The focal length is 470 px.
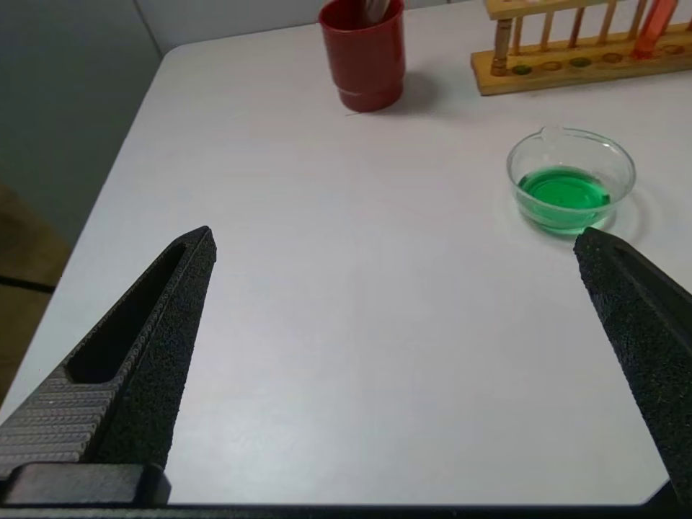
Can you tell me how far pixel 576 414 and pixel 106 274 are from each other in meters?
0.375

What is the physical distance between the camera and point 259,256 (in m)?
0.385

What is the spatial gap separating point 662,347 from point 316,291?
28.1cm

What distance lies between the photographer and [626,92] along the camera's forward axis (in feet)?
1.437

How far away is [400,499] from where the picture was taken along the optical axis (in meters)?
0.259

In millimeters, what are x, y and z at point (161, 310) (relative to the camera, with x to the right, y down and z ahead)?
(-36, 10, 92)

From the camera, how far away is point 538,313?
31.3 centimetres

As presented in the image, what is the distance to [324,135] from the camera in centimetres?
46.9

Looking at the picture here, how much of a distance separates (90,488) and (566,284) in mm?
324

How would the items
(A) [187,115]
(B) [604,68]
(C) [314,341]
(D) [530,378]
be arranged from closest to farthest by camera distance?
(D) [530,378]
(C) [314,341]
(B) [604,68]
(A) [187,115]

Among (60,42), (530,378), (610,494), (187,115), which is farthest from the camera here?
(60,42)

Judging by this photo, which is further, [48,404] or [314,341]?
[314,341]

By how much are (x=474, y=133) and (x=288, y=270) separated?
8.67 inches

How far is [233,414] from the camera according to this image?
307 millimetres

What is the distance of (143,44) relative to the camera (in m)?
0.658

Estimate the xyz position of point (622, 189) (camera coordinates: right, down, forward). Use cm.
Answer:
(20.5, -5.2, 33.6)

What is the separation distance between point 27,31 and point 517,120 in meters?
0.668

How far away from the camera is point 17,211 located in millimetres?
1796

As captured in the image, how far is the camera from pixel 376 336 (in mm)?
323

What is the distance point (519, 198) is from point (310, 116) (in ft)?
0.810

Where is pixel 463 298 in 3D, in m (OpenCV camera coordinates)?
(0.084, 0.027, 0.330)

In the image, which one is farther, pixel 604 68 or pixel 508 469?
pixel 604 68

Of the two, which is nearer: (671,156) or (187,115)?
(671,156)
